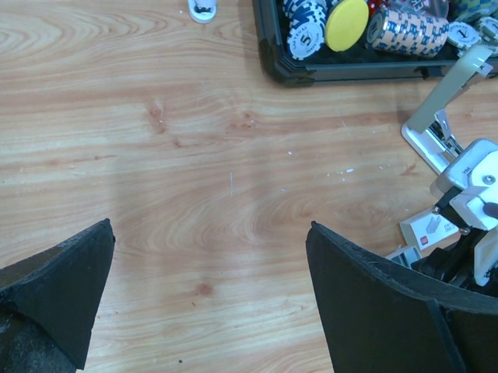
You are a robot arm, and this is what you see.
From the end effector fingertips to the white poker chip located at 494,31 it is 41.7 cm.
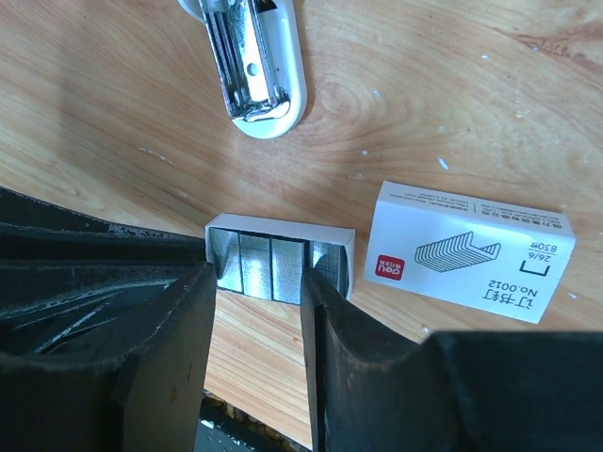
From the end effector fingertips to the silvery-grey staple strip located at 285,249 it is 1.5 cm.
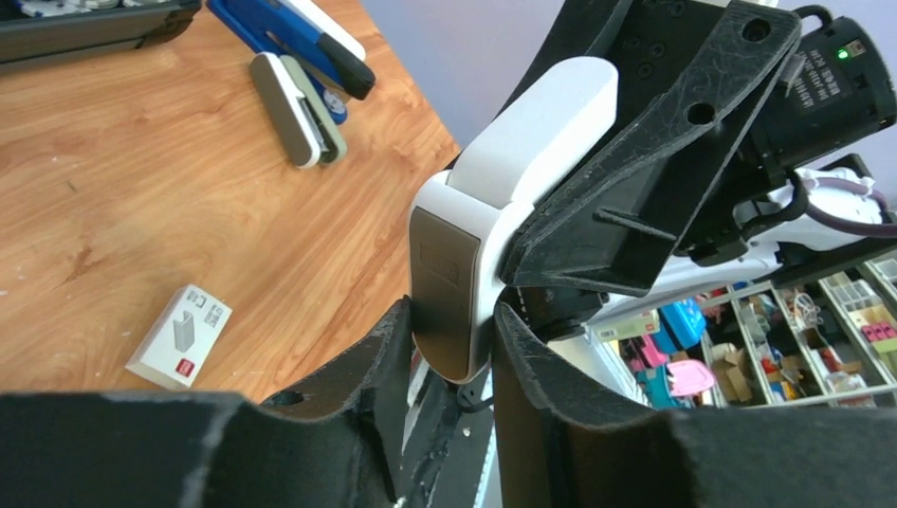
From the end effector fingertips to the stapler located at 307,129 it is 29.8 cm.
